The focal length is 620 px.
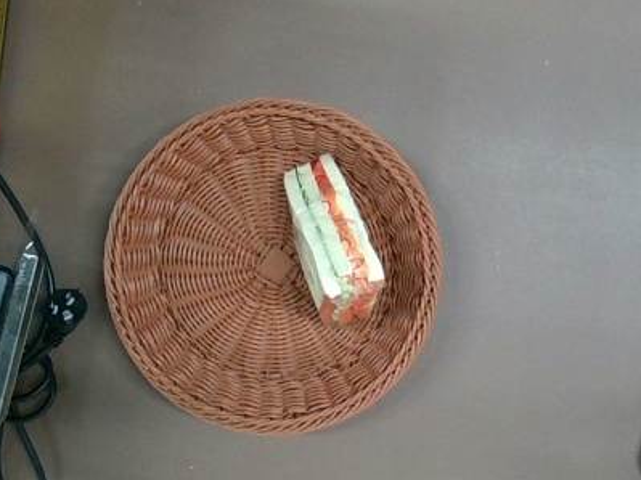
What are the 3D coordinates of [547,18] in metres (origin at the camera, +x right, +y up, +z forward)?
(0.210, 0.204, 0.584)

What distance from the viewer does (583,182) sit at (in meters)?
0.59

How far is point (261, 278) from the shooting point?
0.58 meters

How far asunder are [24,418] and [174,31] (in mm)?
386

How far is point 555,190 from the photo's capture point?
1.925ft

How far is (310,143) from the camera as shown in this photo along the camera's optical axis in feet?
1.83

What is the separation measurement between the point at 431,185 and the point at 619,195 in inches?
7.08

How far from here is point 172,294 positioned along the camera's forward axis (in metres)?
0.58

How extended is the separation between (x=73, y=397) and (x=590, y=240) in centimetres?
51.7

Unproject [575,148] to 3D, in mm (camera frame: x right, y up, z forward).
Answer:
(240, 86, 586)

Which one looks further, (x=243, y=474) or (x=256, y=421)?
(x=243, y=474)

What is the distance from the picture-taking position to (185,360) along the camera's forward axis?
56.3 centimetres

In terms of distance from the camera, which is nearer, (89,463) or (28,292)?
(28,292)

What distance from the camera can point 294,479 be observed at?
0.59 metres

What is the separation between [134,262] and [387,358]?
9.46 inches

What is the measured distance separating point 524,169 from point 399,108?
131 millimetres

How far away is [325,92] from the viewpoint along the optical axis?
0.59 m

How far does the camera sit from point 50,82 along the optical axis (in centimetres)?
58.8

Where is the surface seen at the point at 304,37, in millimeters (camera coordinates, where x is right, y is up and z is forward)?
(-14, 184, 586)

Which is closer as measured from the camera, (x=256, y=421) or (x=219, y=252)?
(x=256, y=421)

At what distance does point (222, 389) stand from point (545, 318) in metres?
0.31
